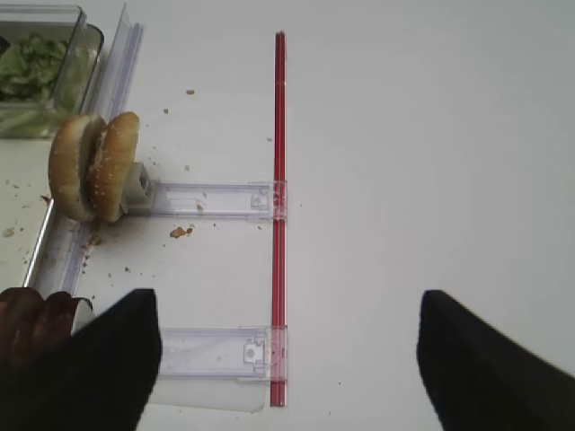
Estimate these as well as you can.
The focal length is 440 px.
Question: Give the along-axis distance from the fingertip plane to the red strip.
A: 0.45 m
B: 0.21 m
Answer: B

